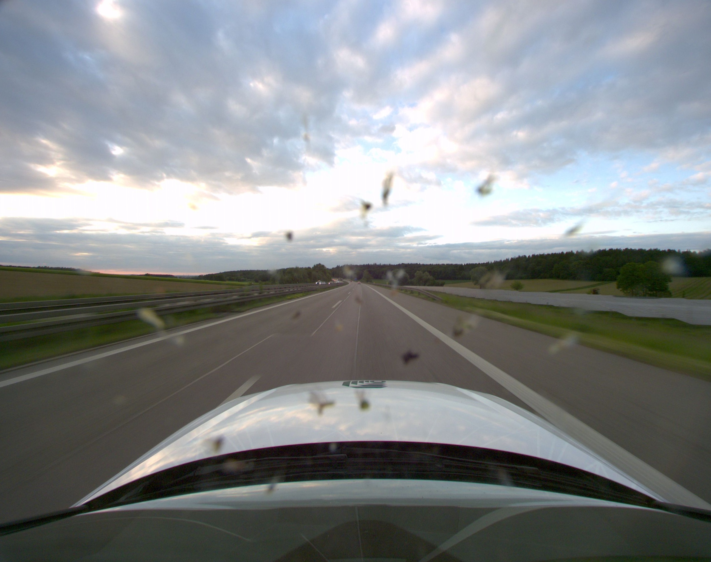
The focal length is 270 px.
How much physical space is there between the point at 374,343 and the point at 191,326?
703 cm

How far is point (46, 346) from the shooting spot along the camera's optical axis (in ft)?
20.2

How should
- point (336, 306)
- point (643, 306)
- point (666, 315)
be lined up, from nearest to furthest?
1. point (336, 306)
2. point (666, 315)
3. point (643, 306)

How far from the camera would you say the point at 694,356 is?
16.3 feet

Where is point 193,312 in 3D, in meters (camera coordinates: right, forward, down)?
(-7.47, 11.91, 1.45)

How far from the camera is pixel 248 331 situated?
839 cm

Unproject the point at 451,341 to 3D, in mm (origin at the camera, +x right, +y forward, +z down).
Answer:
(2222, 6527, 1501)

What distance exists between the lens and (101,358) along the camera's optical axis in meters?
5.57

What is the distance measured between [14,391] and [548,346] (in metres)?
9.42

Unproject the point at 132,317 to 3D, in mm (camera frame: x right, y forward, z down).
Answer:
(-7400, 8619, 1200)

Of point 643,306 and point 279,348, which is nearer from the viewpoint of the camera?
point 279,348

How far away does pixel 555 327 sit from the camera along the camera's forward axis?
814 cm

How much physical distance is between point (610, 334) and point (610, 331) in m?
0.44

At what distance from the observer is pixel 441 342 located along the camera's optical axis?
644 centimetres

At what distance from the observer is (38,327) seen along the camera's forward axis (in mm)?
6167

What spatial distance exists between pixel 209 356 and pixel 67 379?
80.1 inches

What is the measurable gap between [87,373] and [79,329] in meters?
4.14

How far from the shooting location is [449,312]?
1231 centimetres

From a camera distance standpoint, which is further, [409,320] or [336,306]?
[336,306]

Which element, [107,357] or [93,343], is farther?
[93,343]

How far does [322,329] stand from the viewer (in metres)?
8.51

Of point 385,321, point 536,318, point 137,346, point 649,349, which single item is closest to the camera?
point 649,349

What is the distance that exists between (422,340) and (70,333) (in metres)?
9.37
